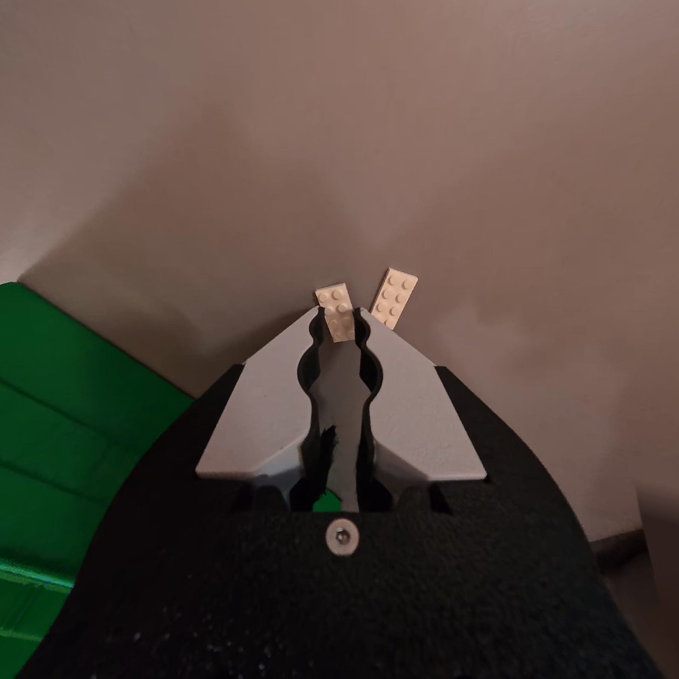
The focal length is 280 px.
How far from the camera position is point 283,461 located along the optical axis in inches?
2.64

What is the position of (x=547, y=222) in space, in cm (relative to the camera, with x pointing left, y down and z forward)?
(-10.0, -5.6, 13.7)

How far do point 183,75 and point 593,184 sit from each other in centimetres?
17.5

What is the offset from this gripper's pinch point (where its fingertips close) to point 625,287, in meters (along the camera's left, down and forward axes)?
(-0.157, -0.013, 0.004)

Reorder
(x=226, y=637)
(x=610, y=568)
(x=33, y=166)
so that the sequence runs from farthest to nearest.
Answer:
(x=610, y=568), (x=33, y=166), (x=226, y=637)

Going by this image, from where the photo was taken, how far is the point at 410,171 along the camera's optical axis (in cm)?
12.3

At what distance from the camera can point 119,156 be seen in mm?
117

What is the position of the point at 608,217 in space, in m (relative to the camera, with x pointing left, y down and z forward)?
(-0.129, -0.058, 0.136)

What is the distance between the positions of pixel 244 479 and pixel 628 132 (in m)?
0.191

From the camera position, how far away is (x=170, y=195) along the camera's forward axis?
12.5 centimetres

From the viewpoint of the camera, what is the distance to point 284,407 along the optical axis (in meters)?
0.079

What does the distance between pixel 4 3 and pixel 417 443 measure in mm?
188

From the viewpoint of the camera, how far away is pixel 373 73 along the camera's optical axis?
10.6 cm

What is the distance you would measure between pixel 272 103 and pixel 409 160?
0.058m

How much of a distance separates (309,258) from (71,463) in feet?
0.433

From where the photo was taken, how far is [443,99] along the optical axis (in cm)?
11.1

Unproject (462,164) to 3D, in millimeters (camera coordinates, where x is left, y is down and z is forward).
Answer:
(-53, -75, 123)

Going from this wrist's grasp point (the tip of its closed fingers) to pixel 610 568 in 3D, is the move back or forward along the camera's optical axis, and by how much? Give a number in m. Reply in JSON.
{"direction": "forward", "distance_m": 0.194}

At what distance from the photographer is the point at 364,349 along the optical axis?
0.340ft

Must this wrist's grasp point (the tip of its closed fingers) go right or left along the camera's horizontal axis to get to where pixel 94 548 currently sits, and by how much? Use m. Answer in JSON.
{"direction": "left", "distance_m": 0.044}

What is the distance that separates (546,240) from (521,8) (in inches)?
3.45

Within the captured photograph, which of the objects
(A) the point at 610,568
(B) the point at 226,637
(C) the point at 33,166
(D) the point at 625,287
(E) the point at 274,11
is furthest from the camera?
(A) the point at 610,568

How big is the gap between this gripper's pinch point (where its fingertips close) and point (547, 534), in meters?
0.118

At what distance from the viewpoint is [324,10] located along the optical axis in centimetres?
9.7

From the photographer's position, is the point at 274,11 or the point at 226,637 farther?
the point at 274,11

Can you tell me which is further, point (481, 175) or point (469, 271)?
point (469, 271)
